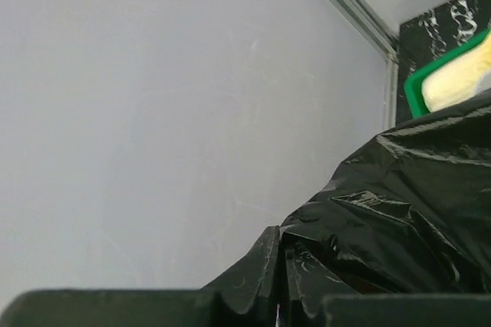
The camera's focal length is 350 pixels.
Input: The gripper tips — how far from the trash bag seen at (x=451, y=203)?
Output: 3.4 inches
Input: The gripper tips — how far from the green basket seen at (x=413, y=84)?
Output: 17.5 inches
